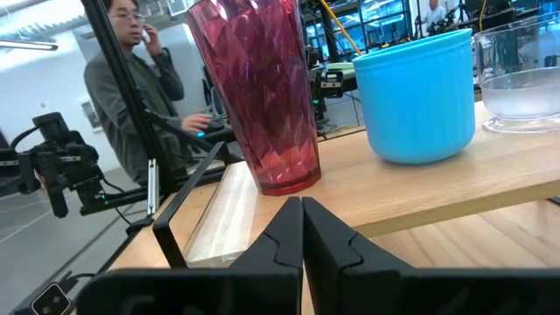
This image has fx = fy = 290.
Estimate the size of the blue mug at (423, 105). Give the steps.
Real span ≈ 9.1 cm
Edges: (411, 42), (435, 161)
Span in pixels = √((435 - 411)² + (161 - 42)²) = 121 px
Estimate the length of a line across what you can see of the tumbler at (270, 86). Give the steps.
Real span ≈ 7.2 cm
Edges: (224, 106), (306, 71)
Span in pixels = √((306 - 224)² + (106 - 71)²) = 89 px
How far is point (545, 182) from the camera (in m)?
0.172
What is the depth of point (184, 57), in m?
5.050
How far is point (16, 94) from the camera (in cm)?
429.6
